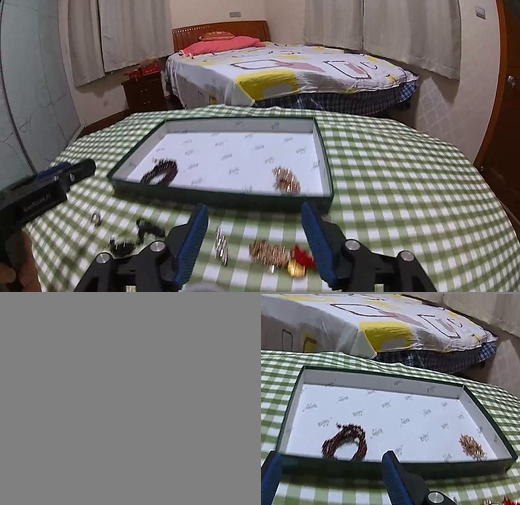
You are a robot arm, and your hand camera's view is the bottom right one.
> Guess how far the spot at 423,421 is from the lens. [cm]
36.2 centimeters.
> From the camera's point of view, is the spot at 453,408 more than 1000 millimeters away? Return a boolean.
False
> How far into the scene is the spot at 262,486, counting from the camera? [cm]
7.4 centimeters.
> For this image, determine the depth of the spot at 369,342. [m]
0.577 meters.
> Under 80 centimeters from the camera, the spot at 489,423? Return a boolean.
True
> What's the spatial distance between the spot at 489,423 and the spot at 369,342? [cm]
37.7 centimeters.
